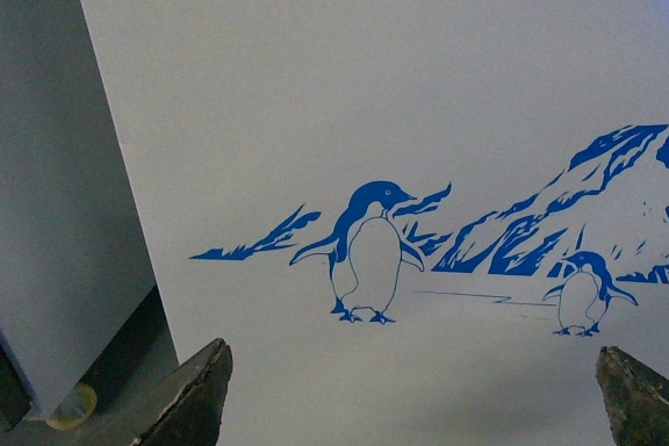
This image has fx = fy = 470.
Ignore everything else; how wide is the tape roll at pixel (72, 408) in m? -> Around 0.045 metres.
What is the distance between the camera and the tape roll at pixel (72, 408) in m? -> Around 0.654 metres.
